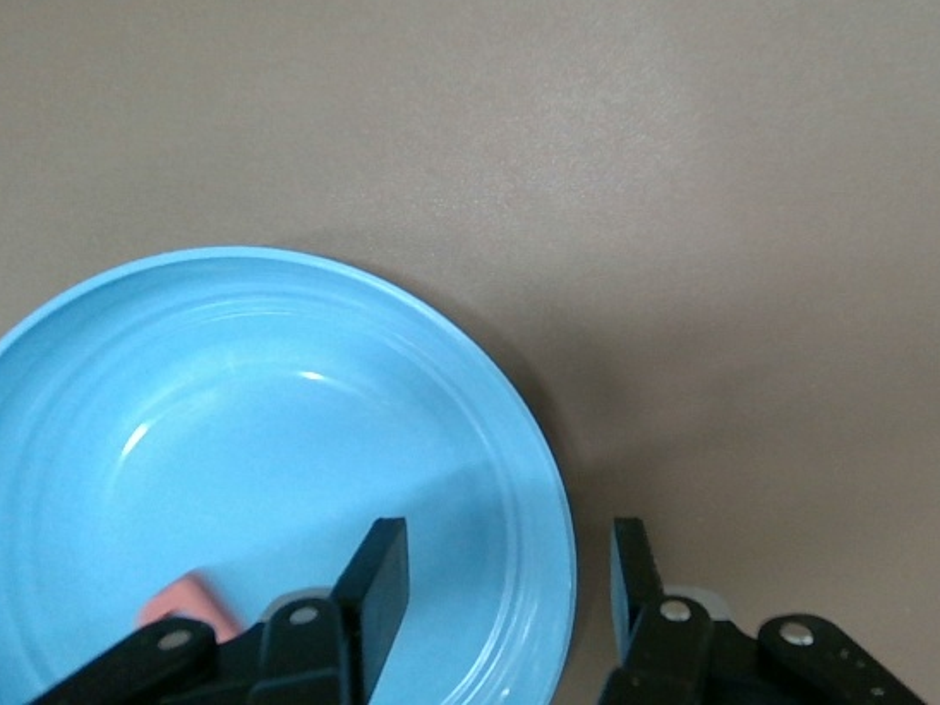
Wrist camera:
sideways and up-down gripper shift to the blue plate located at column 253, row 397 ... left by 8.4 centimetres, then up by 2.7 centimetres
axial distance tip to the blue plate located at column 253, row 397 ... 4.9 centimetres
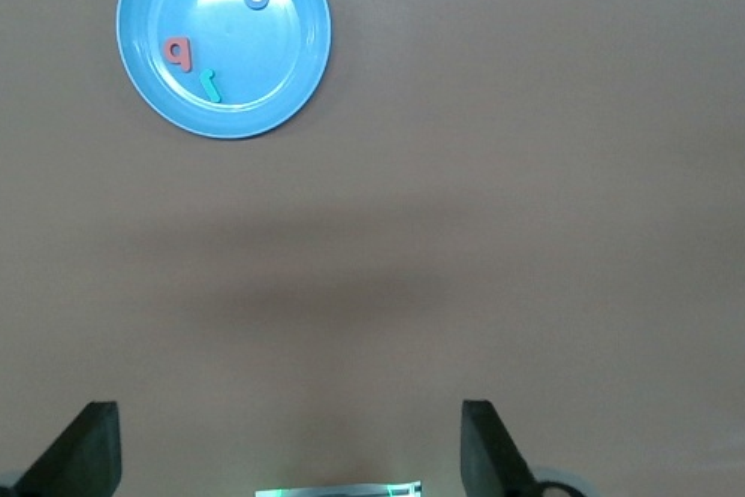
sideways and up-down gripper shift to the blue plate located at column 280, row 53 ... left by 3.7 centimetres, then up by 16.2 centimetres
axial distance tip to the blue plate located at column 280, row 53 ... 41.0 centimetres
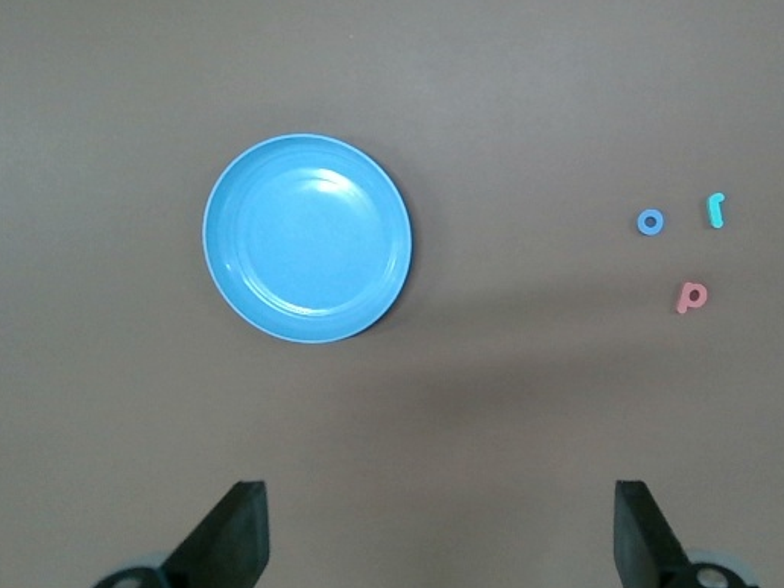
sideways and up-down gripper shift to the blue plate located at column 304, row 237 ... left by 16.1 centimetres, then up by 5.8 centimetres
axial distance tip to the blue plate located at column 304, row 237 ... 41.3 centimetres
